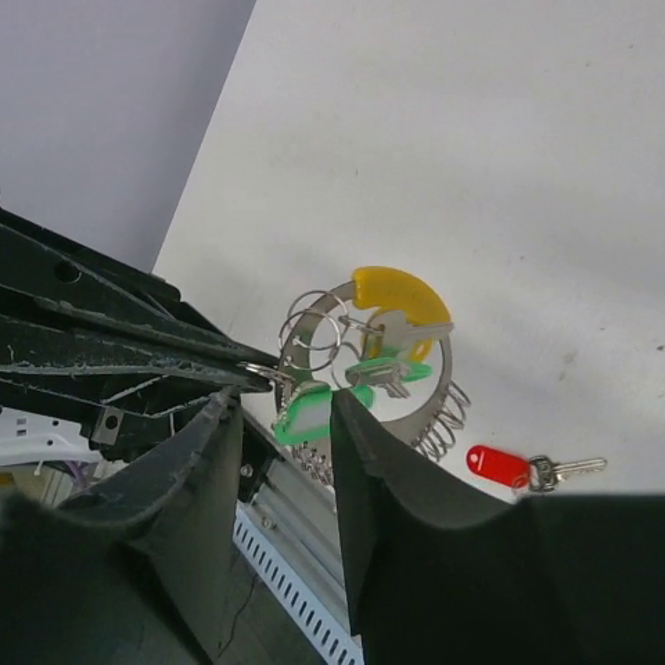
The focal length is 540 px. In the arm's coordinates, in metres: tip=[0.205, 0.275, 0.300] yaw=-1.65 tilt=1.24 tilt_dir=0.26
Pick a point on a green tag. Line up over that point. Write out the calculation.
Green tag: at (311, 413)
Where the gripper would land: (594, 431)
Offset right in the image: about -0.025 m
Offset up in the image: about 0.000 m
Image right, in the arm's axes = (cos(yaw), sin(yaw)) = (cos(-1.65), sin(-1.65)) = (-0.079, -0.997)
Image up, in the arm's axes = (-sin(yaw), cos(yaw)) = (0.997, -0.079)
Move = offset right * image right + offset up * image up = -0.025 * (-0.079, -0.997) + 0.000 * (0.997, -0.079) = (0.002, 0.025) m
New position = tip + move = (0.205, 0.275) + (0.002, 0.025) = (0.207, 0.300) m
Distance to move = sqrt(0.002^2 + 0.025^2) = 0.025 m
Lined up already (within 0.02 m)? 0.025 >= 0.02, so no
